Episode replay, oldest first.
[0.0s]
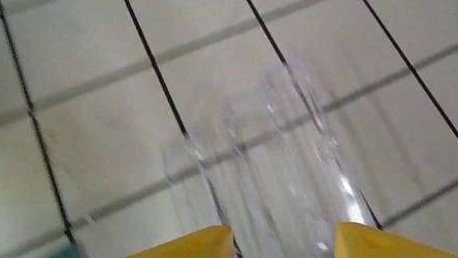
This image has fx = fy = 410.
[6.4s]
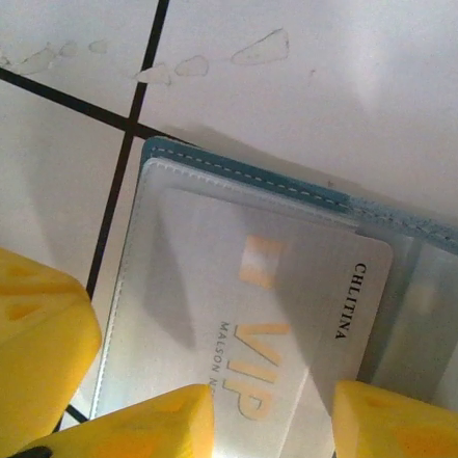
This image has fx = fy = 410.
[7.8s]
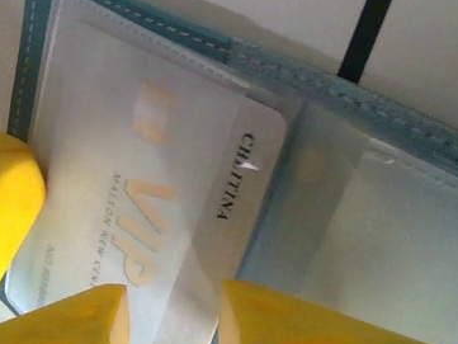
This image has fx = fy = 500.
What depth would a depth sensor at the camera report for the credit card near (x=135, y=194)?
Roughly 108 millimeters.
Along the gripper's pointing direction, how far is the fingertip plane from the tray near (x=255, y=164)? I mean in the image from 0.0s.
Roughly 187 millimeters ahead of the tips.
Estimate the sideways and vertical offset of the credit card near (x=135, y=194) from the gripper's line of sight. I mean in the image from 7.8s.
Move 7 millimeters left and 11 millimeters up.
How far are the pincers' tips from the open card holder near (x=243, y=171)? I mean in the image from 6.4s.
It measures 55 millimeters.
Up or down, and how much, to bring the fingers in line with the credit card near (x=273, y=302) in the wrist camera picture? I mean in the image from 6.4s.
Nudge it 20 millimeters up.
